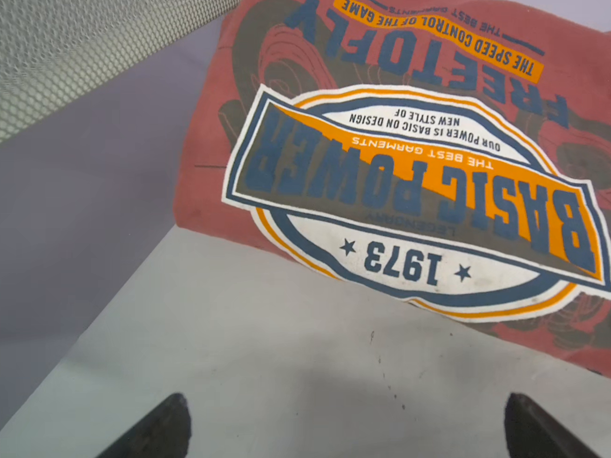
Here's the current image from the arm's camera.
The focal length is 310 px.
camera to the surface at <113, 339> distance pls The surface at <113, 339> sits about 9.3 inches away.
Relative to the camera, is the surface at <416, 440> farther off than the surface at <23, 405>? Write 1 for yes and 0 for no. 0
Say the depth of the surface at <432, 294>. The camera is 5.0 inches from the surface at <432, 294>.
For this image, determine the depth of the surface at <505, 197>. 5.2 inches, roughly.
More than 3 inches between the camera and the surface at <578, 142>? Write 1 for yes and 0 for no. 1
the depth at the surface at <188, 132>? About 6.6 inches.
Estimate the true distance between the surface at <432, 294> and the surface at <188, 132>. approx 5.4 inches
